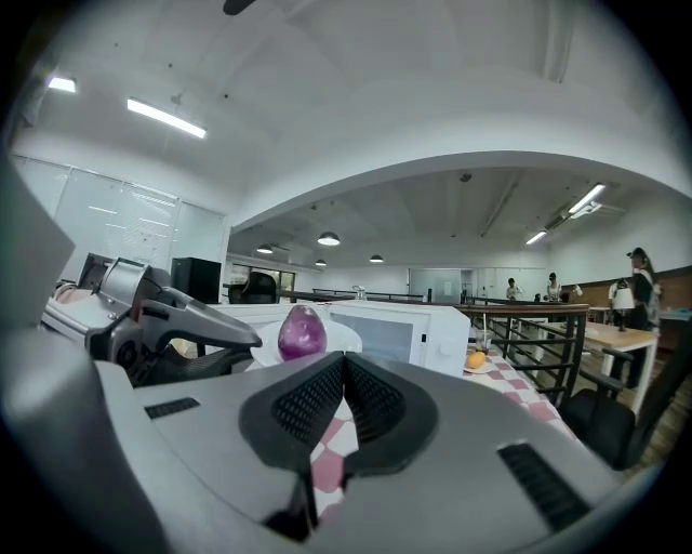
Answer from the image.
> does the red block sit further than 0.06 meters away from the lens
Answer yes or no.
No red block in this image.
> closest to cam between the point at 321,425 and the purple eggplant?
point at 321,425
